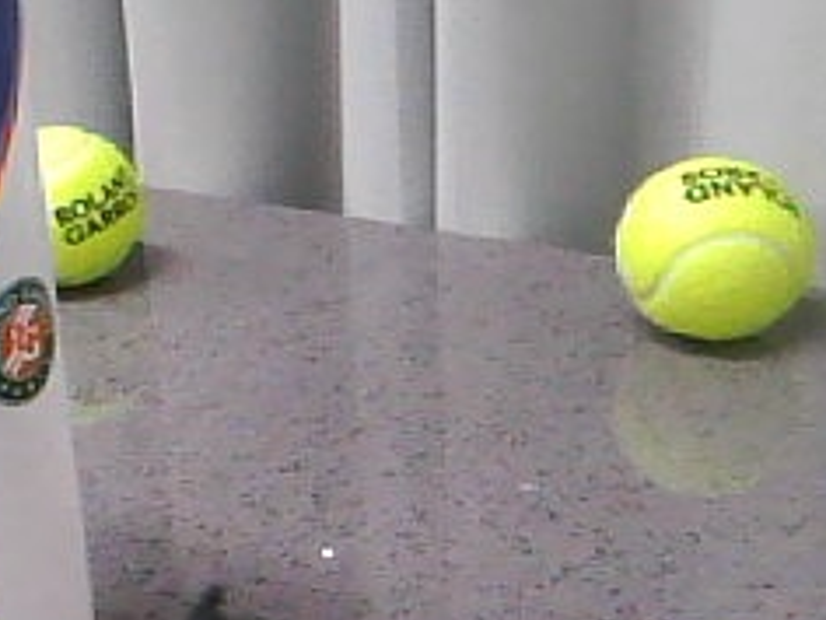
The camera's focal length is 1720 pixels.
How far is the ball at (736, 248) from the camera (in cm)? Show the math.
Physical span ≈ 6.8 cm
Opposite edges: (614, 248), (813, 248)
Span in pixels = 813 − 614 = 199 px
Depth = focal length × physical span / span in pixels = 1720 × 6.8 / 199 = 58.8 cm
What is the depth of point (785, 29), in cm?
64.5
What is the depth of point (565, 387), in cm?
60.9
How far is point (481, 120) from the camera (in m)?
0.722
